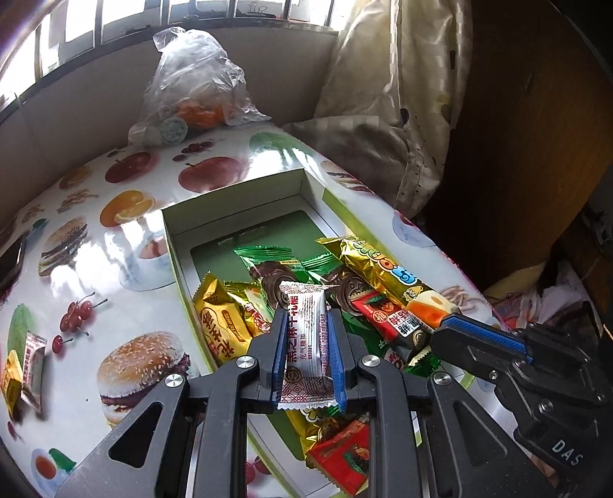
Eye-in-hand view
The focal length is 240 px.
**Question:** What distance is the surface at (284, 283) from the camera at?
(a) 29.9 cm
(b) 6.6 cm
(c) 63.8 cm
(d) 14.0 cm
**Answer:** d

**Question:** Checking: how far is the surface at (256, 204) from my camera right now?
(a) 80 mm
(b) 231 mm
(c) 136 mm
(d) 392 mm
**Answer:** b

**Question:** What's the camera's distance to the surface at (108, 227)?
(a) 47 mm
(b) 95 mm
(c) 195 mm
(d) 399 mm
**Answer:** c

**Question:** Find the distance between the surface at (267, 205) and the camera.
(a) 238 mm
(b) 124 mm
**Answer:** a

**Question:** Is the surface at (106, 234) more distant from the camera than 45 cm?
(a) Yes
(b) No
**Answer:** b

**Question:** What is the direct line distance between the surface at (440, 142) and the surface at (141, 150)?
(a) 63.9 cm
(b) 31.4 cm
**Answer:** a

